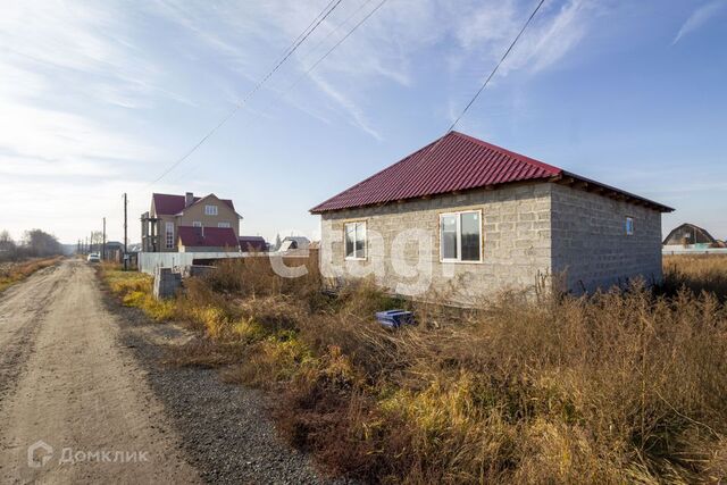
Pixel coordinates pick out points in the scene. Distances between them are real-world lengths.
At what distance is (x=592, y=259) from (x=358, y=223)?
23.1 ft

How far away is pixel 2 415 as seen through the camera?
13.9 feet

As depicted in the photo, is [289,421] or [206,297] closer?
[289,421]

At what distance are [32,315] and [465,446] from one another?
44.0 ft

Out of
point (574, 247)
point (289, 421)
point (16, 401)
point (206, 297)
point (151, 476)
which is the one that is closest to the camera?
point (151, 476)

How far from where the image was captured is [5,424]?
13.1ft

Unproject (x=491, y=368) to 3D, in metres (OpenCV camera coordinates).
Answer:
(1.53, 1.51, 4.39)

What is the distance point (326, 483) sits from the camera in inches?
119

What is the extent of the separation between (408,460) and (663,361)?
8.42ft

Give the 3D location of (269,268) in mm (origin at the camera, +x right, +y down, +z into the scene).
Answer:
(-3404, 949, 13273)

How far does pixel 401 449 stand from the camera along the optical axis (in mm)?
3332

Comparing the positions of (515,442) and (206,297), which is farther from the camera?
(206,297)

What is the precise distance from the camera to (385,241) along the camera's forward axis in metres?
11.7

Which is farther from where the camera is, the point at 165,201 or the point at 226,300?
the point at 165,201

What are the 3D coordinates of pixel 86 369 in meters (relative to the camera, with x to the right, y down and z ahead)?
(-4.48, 2.06, 5.92)

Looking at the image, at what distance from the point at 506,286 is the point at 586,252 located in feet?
7.68

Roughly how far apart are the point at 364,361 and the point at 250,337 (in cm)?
303

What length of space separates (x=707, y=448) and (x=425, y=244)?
778 cm

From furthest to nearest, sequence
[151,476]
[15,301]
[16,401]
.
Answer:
1. [15,301]
2. [16,401]
3. [151,476]

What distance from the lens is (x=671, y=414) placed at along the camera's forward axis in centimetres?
329

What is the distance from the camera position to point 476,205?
9328mm

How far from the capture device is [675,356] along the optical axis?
11.4 ft

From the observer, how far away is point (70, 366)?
609 centimetres
